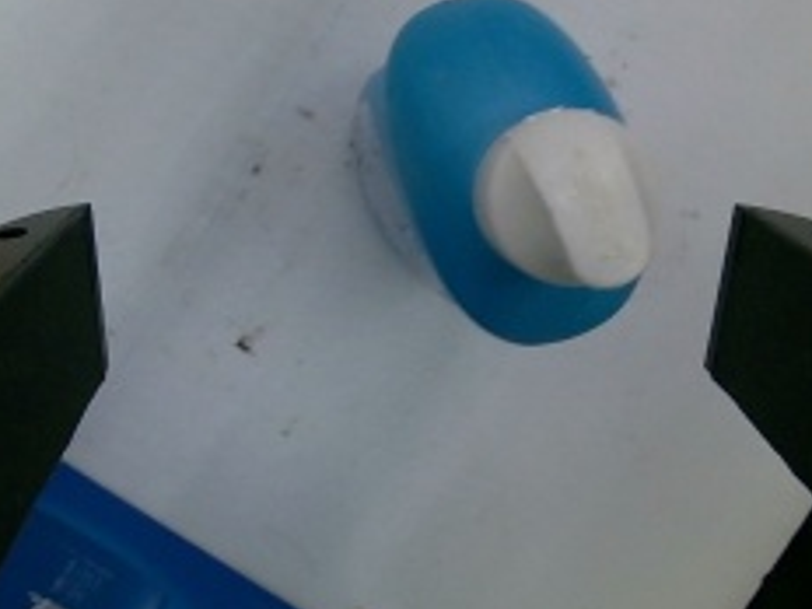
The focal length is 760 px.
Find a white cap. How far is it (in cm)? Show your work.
Position in the image: (558, 201)
Edge pixels: (537, 118), (579, 284)
Size in the image = √((579 - 537)² + (284 - 118)²) = 171 px
Real size ≈ 3.1 cm
Depth = focal length · real size / size in the image = 760 · 3.1 / 171 = 13.8 cm
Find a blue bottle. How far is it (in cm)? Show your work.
Position in the image: (491, 134)
Edge pixels: (422, 258), (598, 82)
Size in the image = √((598 - 422)² + (258 - 82)²) = 249 px
Real size ≈ 5.3 cm
Depth = focal length · real size / size in the image = 760 · 5.3 / 249 = 16.2 cm
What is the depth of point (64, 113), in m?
0.321
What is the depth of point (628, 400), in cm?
33.5
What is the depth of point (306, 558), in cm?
33.4
